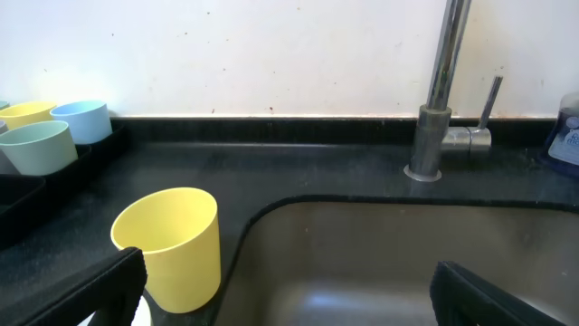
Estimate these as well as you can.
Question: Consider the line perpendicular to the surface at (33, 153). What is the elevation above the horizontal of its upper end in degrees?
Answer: roughly 4°

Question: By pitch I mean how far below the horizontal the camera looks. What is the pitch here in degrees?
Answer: roughly 31°

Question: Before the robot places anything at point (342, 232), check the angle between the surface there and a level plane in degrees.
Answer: roughly 74°

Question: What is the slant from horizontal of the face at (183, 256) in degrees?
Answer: roughly 86°

